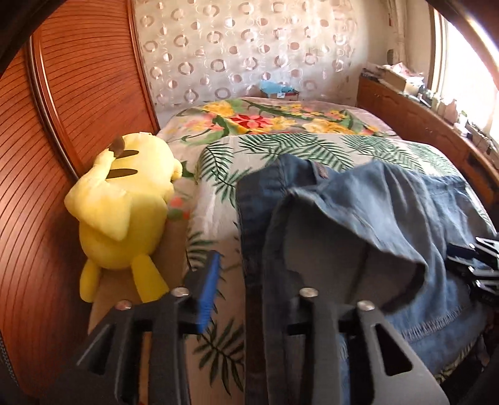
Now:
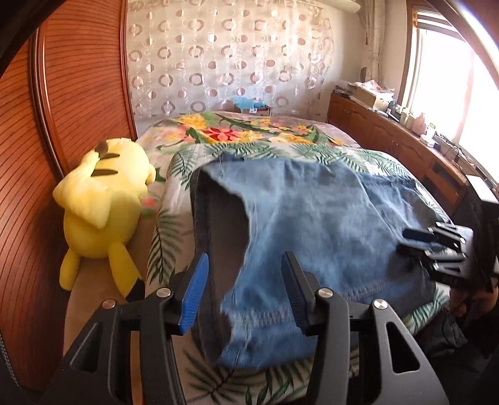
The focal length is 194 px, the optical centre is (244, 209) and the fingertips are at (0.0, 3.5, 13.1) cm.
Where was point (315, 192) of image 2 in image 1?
[389, 203]
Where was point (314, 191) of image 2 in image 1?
[389, 202]
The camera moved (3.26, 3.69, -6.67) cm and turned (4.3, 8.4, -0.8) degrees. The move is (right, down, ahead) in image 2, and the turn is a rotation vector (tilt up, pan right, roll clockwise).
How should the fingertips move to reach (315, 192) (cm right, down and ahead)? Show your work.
In image 1: (389, 203)
Lens distortion: too large to triangulate
Depth ≈ 24.3 cm
Right of the camera ≈ 9.3 cm
Down from the camera ≈ -2.2 cm
From the fingertips = (right, down, depth) - fingertips = (9.3, -2.2, 24.3) - (0.0, 3.5, 13.1) = (9.3, -5.7, 11.2) cm
Between the fingers? no
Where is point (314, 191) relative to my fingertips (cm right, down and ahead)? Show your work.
In image 1: (389, 202)
Lens distortion: too large to triangulate
Depth ≈ 24.4 cm
Right of the camera ≈ 9.3 cm
Down from the camera ≈ -2.4 cm
From the fingertips = (right, down, depth) - fingertips = (9.3, -2.4, 24.4) - (0.0, 3.5, 13.1) = (9.3, -5.9, 11.3) cm
Between the fingers? no
